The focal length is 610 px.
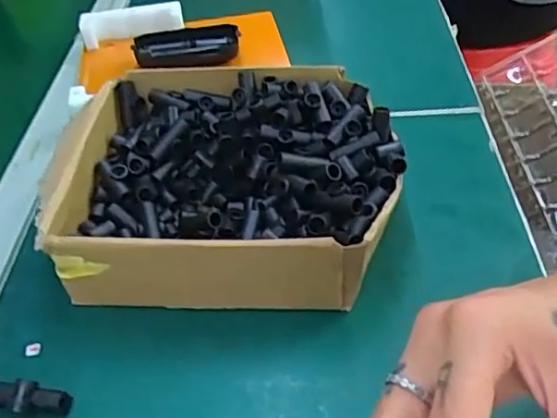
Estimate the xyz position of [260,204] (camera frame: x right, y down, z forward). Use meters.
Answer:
(-0.014, -0.003, 0.451)

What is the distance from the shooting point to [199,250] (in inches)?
14.87

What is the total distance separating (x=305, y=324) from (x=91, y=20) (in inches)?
17.72

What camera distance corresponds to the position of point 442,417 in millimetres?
205

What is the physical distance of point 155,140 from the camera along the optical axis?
0.493m

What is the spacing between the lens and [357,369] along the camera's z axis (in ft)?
1.252

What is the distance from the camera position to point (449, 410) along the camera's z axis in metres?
0.204

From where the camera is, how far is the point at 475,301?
0.734ft

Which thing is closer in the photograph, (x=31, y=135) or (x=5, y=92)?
(x=31, y=135)

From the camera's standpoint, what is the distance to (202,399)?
0.380 m

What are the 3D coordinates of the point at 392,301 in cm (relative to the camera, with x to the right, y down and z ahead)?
(7.9, 6.4, 42.1)

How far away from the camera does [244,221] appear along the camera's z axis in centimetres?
45.3

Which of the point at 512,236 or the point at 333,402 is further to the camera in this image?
the point at 512,236

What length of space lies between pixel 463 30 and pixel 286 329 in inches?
33.54

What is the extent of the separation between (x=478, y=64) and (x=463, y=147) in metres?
0.707

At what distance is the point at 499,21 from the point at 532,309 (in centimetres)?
97.3

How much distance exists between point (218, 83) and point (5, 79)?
41.01 inches

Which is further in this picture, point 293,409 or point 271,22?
point 271,22

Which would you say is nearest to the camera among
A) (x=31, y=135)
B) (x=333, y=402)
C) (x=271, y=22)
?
(x=333, y=402)

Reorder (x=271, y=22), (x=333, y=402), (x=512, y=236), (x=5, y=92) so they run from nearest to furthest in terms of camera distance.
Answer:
(x=333, y=402)
(x=512, y=236)
(x=271, y=22)
(x=5, y=92)

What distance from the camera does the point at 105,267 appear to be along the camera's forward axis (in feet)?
1.313

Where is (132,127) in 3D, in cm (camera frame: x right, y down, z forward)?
(-12.9, -7.2, 53.7)

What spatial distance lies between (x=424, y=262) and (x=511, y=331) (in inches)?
9.31
